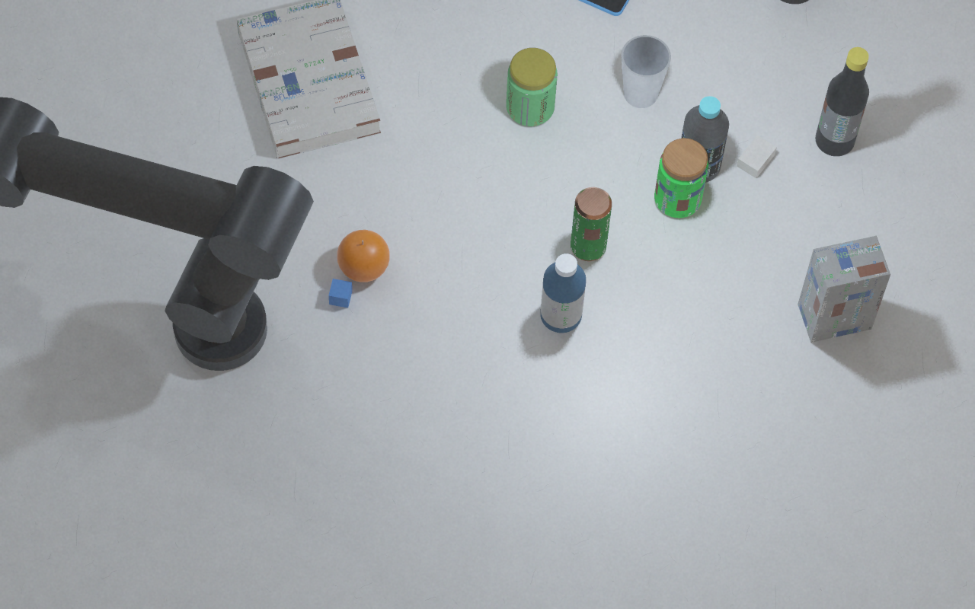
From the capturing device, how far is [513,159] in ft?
12.376

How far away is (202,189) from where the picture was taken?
3.278m

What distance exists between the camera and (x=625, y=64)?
3.729m

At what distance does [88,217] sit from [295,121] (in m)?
0.336

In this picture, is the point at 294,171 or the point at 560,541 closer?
the point at 560,541

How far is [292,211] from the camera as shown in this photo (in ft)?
10.693

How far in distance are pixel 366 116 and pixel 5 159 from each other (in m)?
0.625

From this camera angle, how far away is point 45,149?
3.343 meters

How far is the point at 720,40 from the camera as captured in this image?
387.6cm

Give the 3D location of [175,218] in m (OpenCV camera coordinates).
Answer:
(-0.405, -0.111, 3.287)

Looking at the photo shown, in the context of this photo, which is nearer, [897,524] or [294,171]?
[897,524]

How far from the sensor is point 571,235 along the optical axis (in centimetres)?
367.1

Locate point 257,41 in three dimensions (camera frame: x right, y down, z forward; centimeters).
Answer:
(-34.7, -39.7, 381.6)

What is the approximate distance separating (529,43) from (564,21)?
0.226ft

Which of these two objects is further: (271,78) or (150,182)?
(271,78)

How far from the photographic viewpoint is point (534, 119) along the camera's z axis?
12.383 ft

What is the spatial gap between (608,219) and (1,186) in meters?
0.852
